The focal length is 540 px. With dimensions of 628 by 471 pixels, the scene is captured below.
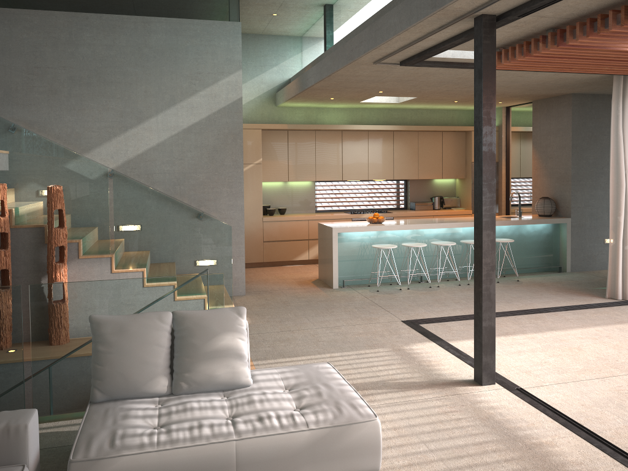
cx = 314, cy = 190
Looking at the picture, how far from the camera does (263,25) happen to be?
957cm

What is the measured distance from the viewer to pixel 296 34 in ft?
33.5

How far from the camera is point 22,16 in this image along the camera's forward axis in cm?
676

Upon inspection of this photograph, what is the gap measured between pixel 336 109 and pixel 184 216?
529cm

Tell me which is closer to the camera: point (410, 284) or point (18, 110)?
point (18, 110)

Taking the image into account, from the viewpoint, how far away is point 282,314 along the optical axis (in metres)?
6.54

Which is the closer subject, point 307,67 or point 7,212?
point 7,212

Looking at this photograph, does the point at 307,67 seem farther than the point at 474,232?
Yes

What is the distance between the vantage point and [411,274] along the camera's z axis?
787cm

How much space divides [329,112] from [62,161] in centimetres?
583

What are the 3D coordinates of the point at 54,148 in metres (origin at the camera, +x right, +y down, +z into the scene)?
(-2.72, -0.44, 5.69)

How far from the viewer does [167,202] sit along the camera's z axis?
600 centimetres

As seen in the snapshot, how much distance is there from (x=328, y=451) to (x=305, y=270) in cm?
658

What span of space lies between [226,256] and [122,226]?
3.87 ft

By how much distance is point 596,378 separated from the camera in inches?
179

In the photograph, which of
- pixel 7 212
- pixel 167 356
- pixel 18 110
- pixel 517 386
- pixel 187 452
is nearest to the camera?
pixel 187 452

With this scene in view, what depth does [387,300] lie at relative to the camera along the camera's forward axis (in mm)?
7181

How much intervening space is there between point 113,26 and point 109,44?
0.24 metres

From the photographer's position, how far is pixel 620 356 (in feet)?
16.6

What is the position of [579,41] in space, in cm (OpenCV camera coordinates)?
(214, -120, 436)

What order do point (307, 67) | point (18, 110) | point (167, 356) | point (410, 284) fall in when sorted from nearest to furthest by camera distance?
point (167, 356)
point (18, 110)
point (410, 284)
point (307, 67)

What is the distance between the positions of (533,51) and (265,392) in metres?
3.71

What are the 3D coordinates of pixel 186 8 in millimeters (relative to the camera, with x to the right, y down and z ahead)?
(-1710, -2441, 7281)
